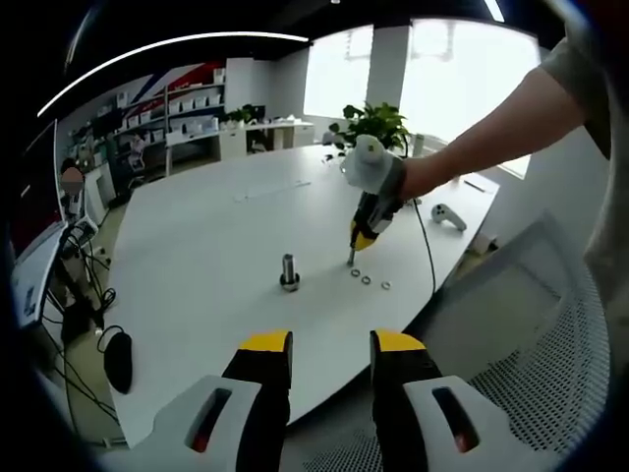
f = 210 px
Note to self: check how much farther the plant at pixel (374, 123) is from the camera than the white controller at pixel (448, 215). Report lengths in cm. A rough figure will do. 31
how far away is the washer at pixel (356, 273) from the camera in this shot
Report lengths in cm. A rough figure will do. 40
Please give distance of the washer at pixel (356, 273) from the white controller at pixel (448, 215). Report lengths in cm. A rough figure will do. 41
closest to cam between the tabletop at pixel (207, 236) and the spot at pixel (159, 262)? spot at pixel (159, 262)
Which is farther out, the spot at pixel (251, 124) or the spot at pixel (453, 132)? spot at pixel (251, 124)
